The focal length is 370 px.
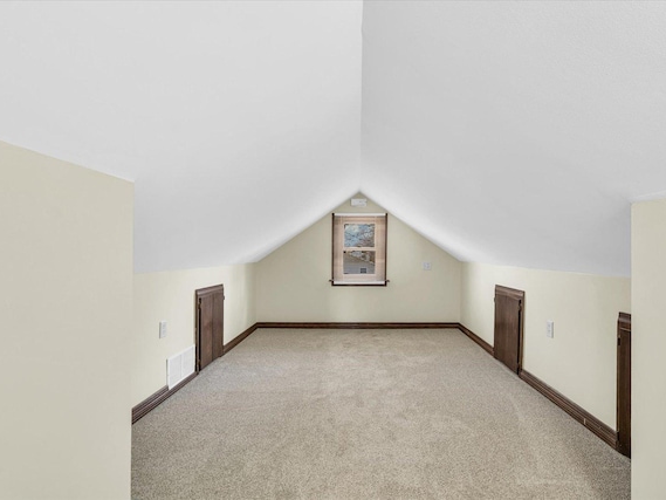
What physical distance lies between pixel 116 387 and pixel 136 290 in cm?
144

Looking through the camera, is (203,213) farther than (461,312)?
No

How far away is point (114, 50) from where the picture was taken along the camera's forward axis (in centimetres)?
97

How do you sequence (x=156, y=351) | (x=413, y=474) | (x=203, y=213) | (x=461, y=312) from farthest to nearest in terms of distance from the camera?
1. (x=461, y=312)
2. (x=156, y=351)
3. (x=203, y=213)
4. (x=413, y=474)

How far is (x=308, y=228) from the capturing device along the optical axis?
19.3ft

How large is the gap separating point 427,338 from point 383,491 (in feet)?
11.2

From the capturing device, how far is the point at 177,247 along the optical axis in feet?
8.81

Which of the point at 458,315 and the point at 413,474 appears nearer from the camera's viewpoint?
the point at 413,474

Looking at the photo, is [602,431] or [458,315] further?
[458,315]

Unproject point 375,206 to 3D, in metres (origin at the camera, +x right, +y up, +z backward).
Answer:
(0.66, 0.68, -5.82)

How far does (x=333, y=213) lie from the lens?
19.3ft

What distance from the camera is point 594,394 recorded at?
96.9 inches

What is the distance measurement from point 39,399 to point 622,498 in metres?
2.45

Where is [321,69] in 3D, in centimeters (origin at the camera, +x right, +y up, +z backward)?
(-5, 78, -161)

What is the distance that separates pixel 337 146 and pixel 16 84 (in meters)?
2.05

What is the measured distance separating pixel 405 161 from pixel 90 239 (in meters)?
2.04

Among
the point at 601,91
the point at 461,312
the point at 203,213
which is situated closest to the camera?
the point at 601,91

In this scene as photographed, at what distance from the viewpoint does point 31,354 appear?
1016mm

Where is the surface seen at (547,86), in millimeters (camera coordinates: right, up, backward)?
(673, 514, -1155)

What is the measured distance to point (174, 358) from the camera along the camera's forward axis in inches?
126

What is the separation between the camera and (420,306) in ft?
19.1

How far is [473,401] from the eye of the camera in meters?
2.96

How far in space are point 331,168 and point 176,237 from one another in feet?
4.61
